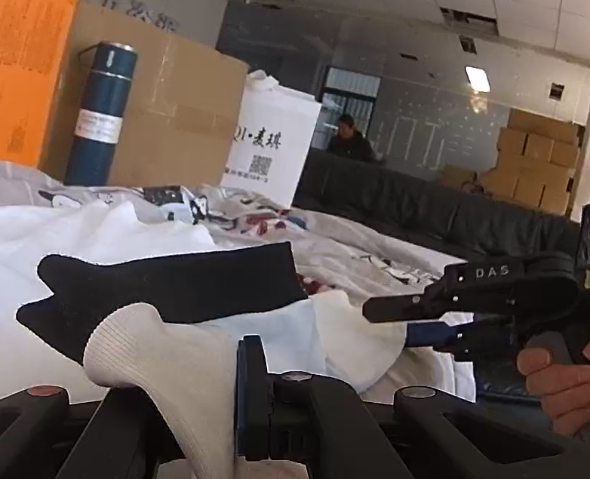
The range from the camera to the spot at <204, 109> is 3.2 feet.
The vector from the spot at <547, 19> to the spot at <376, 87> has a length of 6.7 feet.
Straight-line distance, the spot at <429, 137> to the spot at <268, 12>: 7.5 feet.
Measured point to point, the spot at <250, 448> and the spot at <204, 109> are 3.1 feet apart.
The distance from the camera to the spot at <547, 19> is 14.0 feet.
